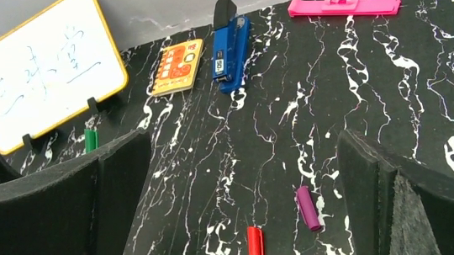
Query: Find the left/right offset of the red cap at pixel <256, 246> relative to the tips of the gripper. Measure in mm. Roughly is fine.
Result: Maybe 3 millimeters right.
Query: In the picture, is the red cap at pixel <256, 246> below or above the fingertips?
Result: In the picture, the red cap at pixel <256, 246> is below the fingertips.
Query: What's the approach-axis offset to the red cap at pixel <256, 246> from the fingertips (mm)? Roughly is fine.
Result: That'd be 12 millimeters.
